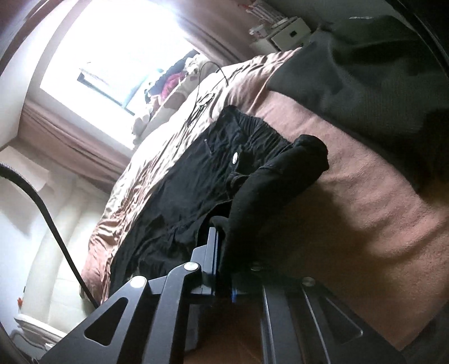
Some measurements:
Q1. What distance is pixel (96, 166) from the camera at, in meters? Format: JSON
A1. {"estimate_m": 1.386}

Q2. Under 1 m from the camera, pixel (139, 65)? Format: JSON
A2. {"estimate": false}

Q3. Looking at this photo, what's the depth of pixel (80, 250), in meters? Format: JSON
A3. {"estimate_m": 1.097}

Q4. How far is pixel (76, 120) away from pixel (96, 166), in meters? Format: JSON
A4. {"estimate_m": 0.499}

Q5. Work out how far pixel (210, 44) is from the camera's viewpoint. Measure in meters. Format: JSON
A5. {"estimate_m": 1.173}

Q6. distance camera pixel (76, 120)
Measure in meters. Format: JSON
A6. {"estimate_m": 1.107}

